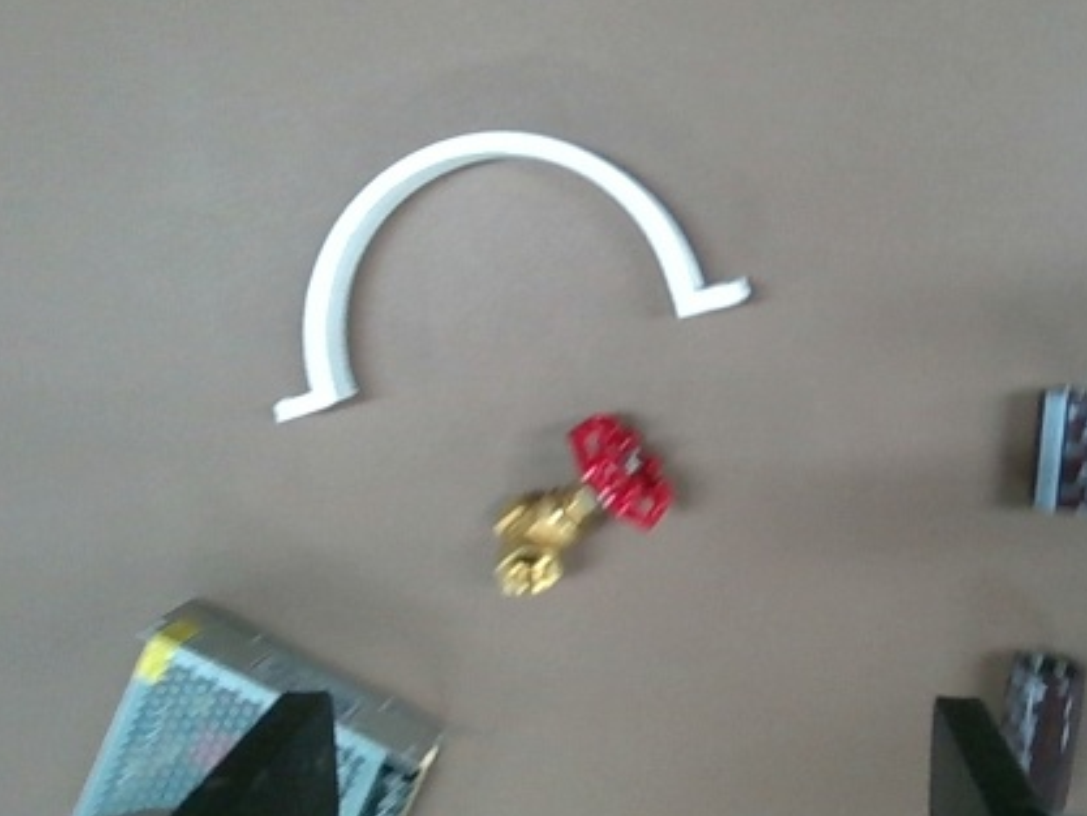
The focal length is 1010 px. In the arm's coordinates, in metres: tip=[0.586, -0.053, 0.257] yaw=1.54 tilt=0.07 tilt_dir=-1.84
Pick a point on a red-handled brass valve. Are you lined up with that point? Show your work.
Red-handled brass valve: at (626, 488)
Where the gripper would land: (713, 470)
Gap right in the image ~ -0.032 m
Gap up in the image ~ 0.001 m
Image right, in the arm's axes = (cos(yaw), sin(yaw)) = (cos(1.54), sin(1.54)) = (0.031, 1.000)
Image up, in the arm's axes = (-sin(yaw), cos(yaw)) = (-1.000, 0.031)
Move = gap right * image right + gap up * image up = -0.032 * (0.031, 1.000) + 0.001 * (-1.000, 0.031) = (-0.002, -0.032) m
New position = tip + move = (0.586, -0.053) + (-0.002, -0.032) = (0.584, -0.085) m
Distance to move = sqrt((-0.002)**2 + (-0.032)**2) = 0.032 m
Lined up (within 0.02 m)? 0.032 >= 0.02, so no
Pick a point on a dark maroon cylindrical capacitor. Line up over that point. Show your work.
Dark maroon cylindrical capacitor: at (1043, 684)
Where the gripper would land: (713, 470)
Gap right in the image ~ 0.133 m
Gap up in the image ~ -0.085 m
Image right, in the arm's axes = (cos(yaw), sin(yaw)) = (cos(1.54), sin(1.54)) = (0.031, 1.000)
Image up, in the arm's axes = (-sin(yaw), cos(yaw)) = (-1.000, 0.031)
Move = gap right * image right + gap up * image up = 0.133 * (0.031, 1.000) + (-0.085) * (-1.000, 0.031) = (0.089, 0.130) m
New position = tip + move = (0.586, -0.053) + (0.089, 0.130) = (0.675, 0.077) m
Distance to move = sqrt(0.089**2 + 0.130**2) = 0.158 m
Lined up before the move (within 0.02 m)? 0.158 >= 0.02, so no
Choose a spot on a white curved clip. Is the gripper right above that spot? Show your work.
White curved clip: at (332, 379)
Where the gripper would land: (713, 470)
Gap right in the image ~ -0.157 m
Gap up in the image ~ 0.043 m
Image right, in the arm's axes = (cos(yaw), sin(yaw)) = (cos(1.54), sin(1.54)) = (0.031, 1.000)
Image up, in the arm's axes = (-sin(yaw), cos(yaw)) = (-1.000, 0.031)
Move = gap right * image right + gap up * image up = -0.157 * (0.031, 1.000) + 0.043 * (-1.000, 0.031) = (-0.048, -0.156) m
New position = tip + move = (0.586, -0.053) + (-0.048, -0.156) = (0.538, -0.209) m
Distance to move = sqrt((-0.048)**2 + (-0.156)**2) = 0.163 m
Lined up (within 0.02 m)? 0.163 >= 0.02, so no
